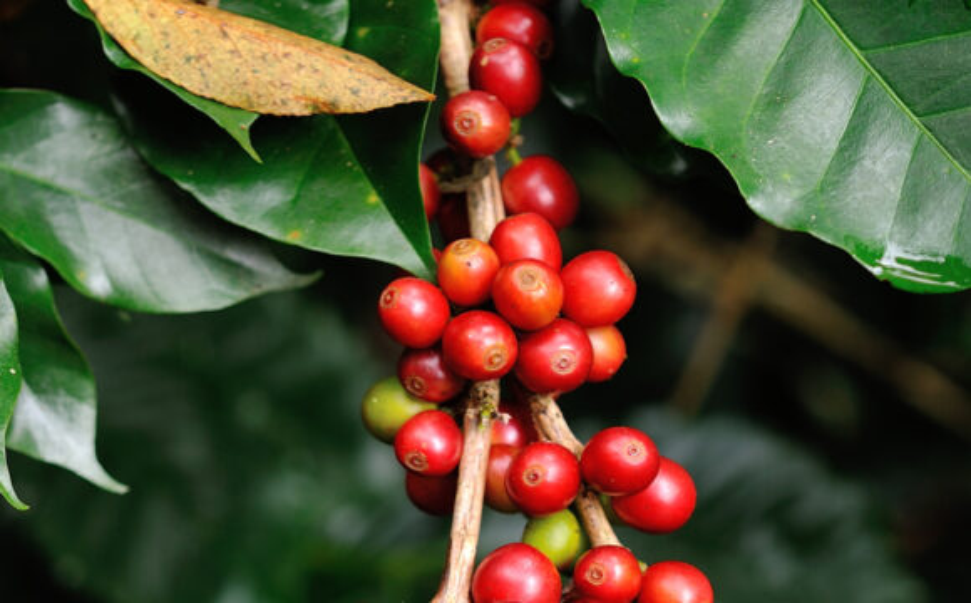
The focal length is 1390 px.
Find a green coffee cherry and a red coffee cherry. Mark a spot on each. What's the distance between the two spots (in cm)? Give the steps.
Green coffee cherry: pixel (389, 407), depth ≈ 25.2 cm
Red coffee cherry: pixel (660, 501), depth ≈ 24.2 cm
Gap across the image ≈ 5.0 cm
Depth gap = 25.2 - 24.2 = 1.0 cm
Distance = √(gap across the image² + depth gap²) = √(5.0² + 1.0²) = 5.1 cm
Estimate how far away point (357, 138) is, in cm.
25.6
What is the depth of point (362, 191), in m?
0.25
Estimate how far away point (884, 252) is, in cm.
24.2
